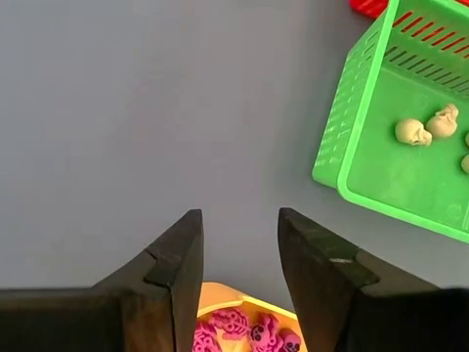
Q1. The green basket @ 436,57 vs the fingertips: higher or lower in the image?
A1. In the image, the green basket @ 436,57 appears higher than the fingertips.

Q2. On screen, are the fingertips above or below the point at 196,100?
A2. The fingertips appear below the point at 196,100 in the camera image.

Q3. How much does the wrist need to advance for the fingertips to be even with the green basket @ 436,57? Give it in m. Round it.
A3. It's 0.11 m.

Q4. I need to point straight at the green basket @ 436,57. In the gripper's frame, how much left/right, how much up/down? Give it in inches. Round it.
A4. The in-plane displacement from the gripper axis to the green basket @ 436,57 amounts to 5 in right and 2 in up.

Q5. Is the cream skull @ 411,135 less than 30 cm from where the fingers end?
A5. Yes

